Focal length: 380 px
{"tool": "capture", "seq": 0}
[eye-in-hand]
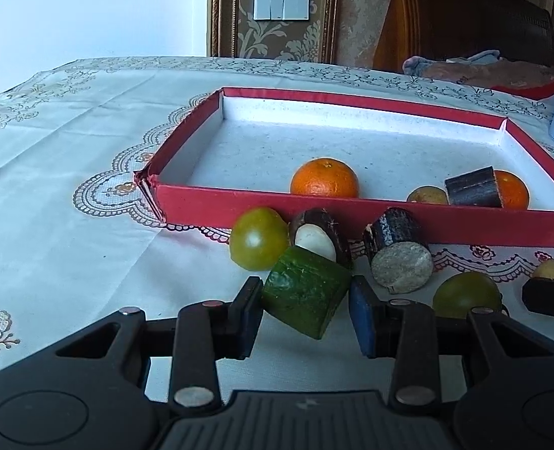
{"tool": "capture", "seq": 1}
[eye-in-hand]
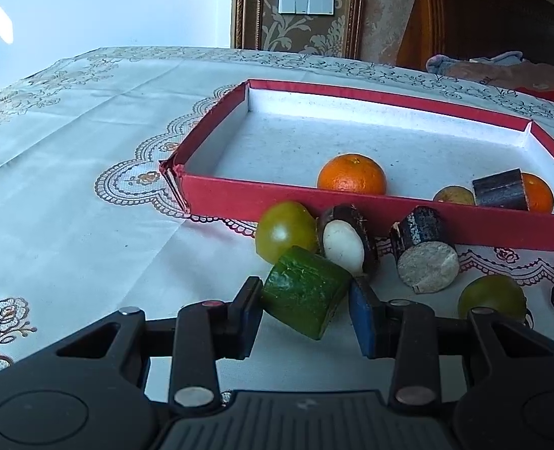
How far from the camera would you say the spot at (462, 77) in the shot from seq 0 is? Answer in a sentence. I'd say 100.4 centimeters.
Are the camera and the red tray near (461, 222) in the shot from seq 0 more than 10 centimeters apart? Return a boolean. True
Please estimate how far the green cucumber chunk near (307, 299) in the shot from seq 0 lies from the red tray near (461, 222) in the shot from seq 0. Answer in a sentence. They're about 12.8 centimeters apart.
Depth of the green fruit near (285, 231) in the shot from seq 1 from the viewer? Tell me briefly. Roughly 19.0 centimeters.
